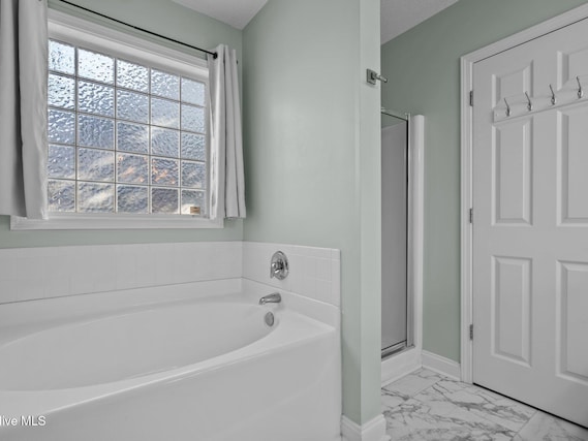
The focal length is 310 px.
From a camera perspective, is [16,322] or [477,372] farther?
[477,372]

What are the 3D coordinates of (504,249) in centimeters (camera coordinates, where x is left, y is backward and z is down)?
(-128, -191, 18)

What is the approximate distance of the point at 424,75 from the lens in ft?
7.70

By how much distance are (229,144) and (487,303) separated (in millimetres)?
1956

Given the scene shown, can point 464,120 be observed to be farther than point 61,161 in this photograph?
Yes

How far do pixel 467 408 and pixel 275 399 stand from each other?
1.24 meters

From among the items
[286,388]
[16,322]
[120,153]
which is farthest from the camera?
[120,153]

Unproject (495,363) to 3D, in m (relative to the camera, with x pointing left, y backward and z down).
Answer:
(-1.24, -1.94, 0.88)

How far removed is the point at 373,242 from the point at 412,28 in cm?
194

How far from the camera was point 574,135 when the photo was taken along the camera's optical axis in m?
1.64

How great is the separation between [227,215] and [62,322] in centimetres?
107

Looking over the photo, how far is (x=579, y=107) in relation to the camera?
1.62 meters

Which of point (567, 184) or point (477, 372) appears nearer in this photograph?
point (567, 184)

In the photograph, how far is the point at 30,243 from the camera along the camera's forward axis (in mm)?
1552

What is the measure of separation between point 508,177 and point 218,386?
1.95m

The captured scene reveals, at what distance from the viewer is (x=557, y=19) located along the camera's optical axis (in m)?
1.69

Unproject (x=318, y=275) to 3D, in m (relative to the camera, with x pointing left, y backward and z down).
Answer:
(-0.13, -1.61, 0.29)

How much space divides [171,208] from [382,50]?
7.20 feet

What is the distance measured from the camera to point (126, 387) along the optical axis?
2.93 feet

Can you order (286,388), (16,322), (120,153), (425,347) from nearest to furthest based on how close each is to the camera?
1. (286,388)
2. (16,322)
3. (120,153)
4. (425,347)

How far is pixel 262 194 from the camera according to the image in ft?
6.81

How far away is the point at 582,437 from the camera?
154cm

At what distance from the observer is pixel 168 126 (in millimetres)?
2102
